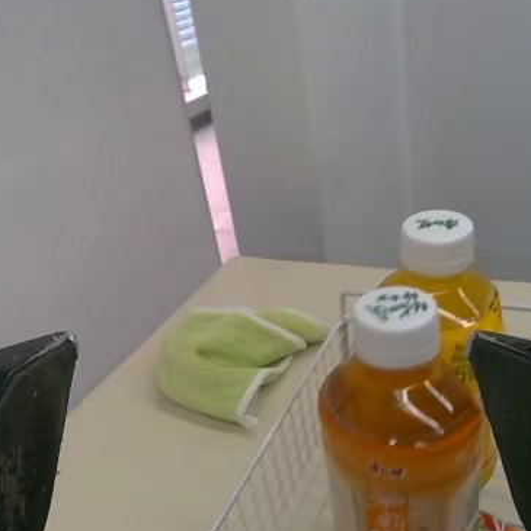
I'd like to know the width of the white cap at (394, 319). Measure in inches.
The real-world width of the white cap at (394, 319) is close to 1 in.
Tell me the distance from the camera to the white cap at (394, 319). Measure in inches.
Relative to the camera, the white cap at (394, 319) sits at a depth of 8 in.
